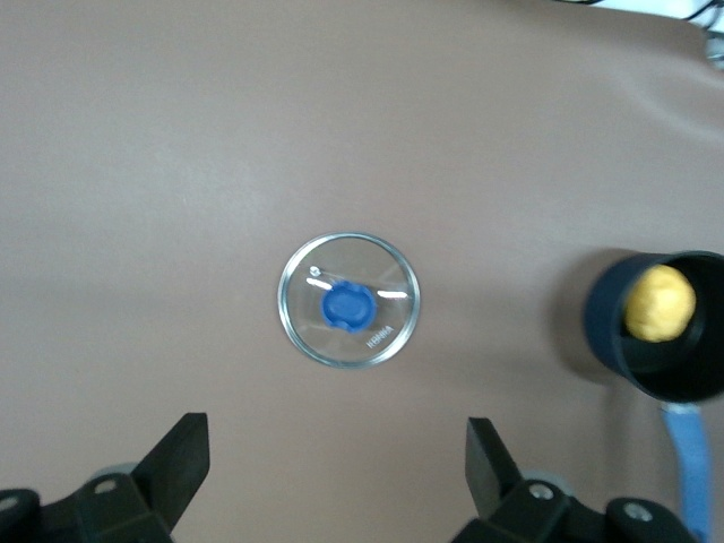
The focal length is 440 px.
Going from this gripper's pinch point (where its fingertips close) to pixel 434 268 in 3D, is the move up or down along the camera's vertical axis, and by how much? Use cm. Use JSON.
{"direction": "up", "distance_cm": 7.2}

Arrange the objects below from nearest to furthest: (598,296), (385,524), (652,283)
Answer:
1. (652,283)
2. (598,296)
3. (385,524)

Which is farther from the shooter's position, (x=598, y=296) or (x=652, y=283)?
(x=598, y=296)

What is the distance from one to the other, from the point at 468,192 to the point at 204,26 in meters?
0.382

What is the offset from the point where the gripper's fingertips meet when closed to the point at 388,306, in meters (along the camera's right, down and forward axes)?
(0.039, -0.025, 0.390)

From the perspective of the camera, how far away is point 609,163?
550 millimetres

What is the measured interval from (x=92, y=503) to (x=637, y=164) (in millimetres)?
638

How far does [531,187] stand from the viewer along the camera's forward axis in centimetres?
54.9

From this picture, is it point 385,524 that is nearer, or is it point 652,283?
point 652,283

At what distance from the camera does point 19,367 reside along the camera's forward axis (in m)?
0.546

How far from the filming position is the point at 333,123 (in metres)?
0.539

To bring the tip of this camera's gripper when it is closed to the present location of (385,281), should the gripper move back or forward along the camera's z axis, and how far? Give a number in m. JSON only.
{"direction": "forward", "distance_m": 0.388}

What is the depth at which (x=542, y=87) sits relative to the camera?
1.780ft

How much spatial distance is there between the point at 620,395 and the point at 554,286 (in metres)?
0.168

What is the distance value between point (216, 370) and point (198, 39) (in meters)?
0.409

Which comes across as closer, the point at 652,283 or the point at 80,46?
the point at 652,283

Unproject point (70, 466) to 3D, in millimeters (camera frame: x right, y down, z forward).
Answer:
(-377, 243, 555)

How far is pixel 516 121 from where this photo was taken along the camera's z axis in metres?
0.544

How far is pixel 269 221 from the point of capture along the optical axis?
545 millimetres

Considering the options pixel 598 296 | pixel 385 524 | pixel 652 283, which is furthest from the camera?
pixel 385 524

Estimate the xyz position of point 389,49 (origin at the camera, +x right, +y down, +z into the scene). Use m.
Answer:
(0.030, -0.279, 0.535)

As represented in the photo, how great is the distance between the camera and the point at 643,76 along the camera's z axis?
54.4 cm

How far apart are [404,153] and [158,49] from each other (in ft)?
1.064

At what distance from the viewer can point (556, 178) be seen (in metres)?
0.549

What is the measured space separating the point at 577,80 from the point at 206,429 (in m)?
0.586

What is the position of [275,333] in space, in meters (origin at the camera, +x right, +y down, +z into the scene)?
(-0.113, 0.071, 0.552)

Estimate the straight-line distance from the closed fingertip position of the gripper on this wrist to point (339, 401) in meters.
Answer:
0.406
